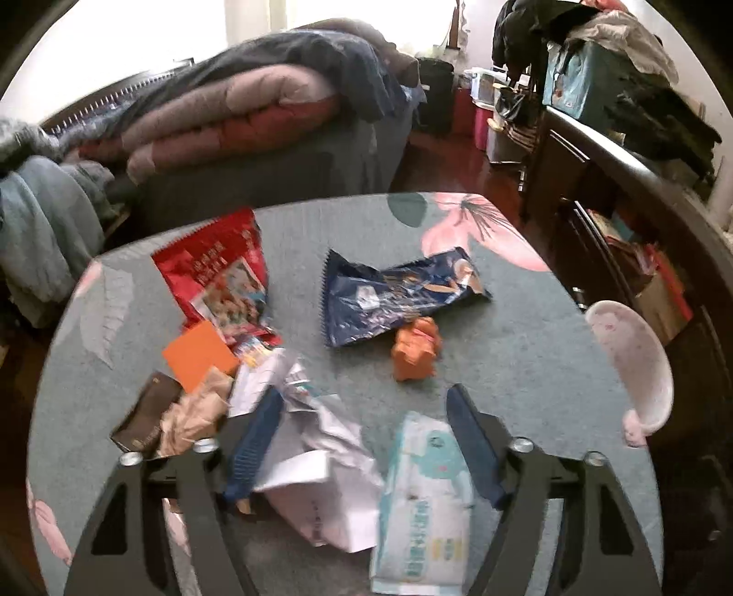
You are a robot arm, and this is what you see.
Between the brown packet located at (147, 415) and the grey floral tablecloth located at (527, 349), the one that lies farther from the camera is the grey floral tablecloth.
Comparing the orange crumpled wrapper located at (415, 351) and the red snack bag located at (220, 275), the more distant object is the red snack bag.
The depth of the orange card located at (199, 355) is 5.4 inches.
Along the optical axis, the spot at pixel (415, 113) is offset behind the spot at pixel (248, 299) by 52.4 inches.
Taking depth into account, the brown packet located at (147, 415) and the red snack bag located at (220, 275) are 4.7 inches apart.
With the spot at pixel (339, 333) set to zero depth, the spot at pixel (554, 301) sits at 1.4 inches.
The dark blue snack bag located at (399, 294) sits 7.7 inches from the camera.
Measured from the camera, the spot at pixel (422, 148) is 73.3 inches away.
